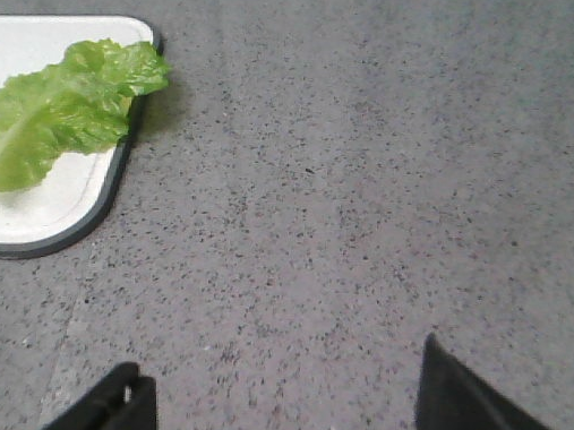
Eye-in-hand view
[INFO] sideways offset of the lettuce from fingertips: Left 15.0 centimetres
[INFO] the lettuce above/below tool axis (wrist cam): Up 2.5 centimetres
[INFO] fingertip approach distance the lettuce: 27.0 centimetres
